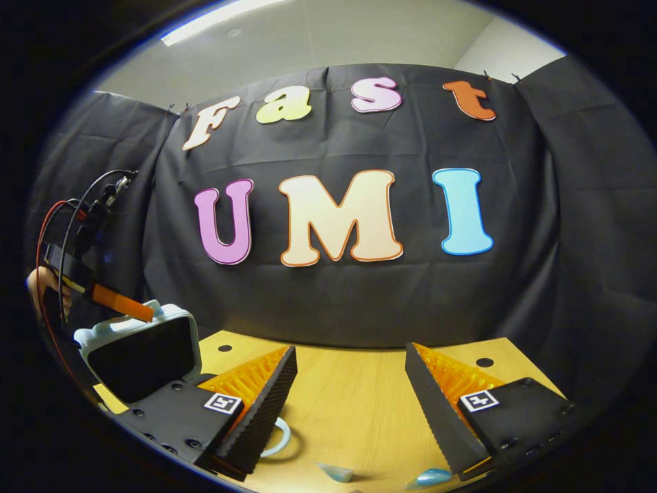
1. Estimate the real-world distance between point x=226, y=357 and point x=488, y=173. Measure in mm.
~1108mm.
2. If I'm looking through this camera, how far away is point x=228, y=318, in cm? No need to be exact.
~74cm.
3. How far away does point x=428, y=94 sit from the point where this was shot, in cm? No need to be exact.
~59cm.
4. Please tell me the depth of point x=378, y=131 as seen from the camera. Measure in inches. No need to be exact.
~25in.
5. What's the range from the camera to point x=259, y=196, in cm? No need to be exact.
~69cm.
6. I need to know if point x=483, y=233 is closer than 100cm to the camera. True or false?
True.
